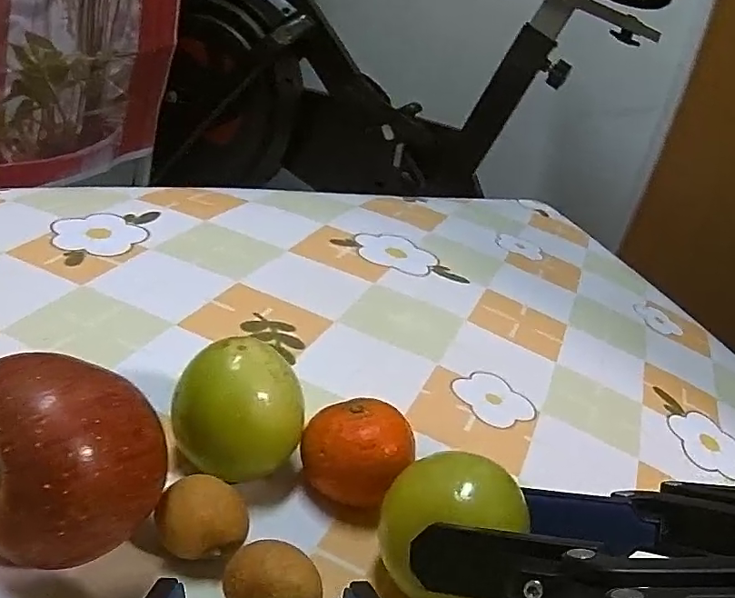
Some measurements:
<question>Estimate depth: the point at (42, 461). Answer in a sentence.</question>
<answer>The distance between the lens and the point at (42, 461) is 14.9 cm.</answer>
<question>I'd like the distance from the camera to the point at (540, 182). Answer in a sentence.</question>
<answer>Seen from the camera, the point at (540, 182) lies at a depth of 142.7 cm.</answer>
<question>Which lies at a shorter distance from the camera: the point at (426, 30) or the point at (508, 353)? Answer in a sentence.</question>
<answer>Comparing how far the point at (426, 30) and the point at (508, 353) are from the camera, the nearer is the point at (508, 353).</answer>
<question>How much deeper does the point at (201, 122) sit in the image than the point at (196, 440)? Answer in a sentence.</question>
<answer>Relative to the camera, the point at (201, 122) is deeper than the point at (196, 440) by 111.5 cm.</answer>
<question>the camera and the point at (408, 269) less than 23 cm apart?</question>
<answer>No</answer>
